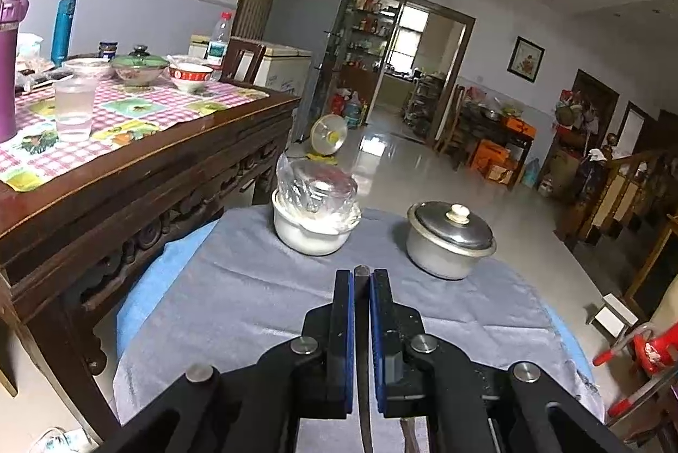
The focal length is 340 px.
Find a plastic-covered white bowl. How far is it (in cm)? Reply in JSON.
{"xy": [314, 220], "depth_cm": 60.4}
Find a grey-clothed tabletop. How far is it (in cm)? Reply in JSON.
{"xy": [248, 299], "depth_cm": 49.0}
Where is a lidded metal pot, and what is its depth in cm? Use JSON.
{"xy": [448, 242], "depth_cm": 66.5}
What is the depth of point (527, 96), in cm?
433.7
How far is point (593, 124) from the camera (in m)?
4.312
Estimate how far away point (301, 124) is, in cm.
302.1
